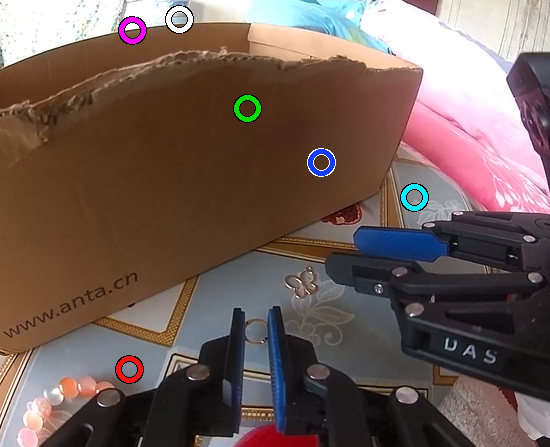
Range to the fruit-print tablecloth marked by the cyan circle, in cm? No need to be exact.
Roughly 23 cm.
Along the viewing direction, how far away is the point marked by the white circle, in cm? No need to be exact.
Roughly 147 cm.
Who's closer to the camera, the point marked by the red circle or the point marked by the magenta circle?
The point marked by the red circle.
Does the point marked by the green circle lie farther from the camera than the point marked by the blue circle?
No.
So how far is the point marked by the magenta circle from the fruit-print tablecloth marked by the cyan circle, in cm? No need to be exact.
Roughly 31 cm.
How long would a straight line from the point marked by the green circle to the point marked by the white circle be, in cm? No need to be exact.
Roughly 201 cm.
